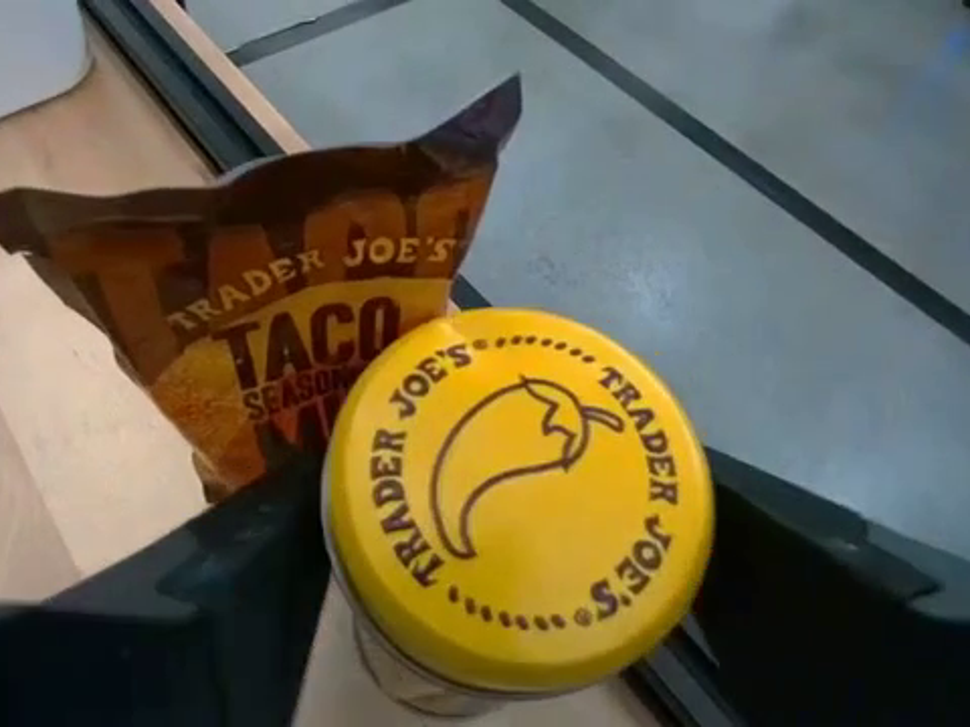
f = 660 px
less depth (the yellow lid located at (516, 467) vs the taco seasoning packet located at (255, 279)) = yellow lid
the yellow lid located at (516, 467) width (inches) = 1.8
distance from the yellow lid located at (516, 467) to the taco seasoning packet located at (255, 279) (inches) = 2.1
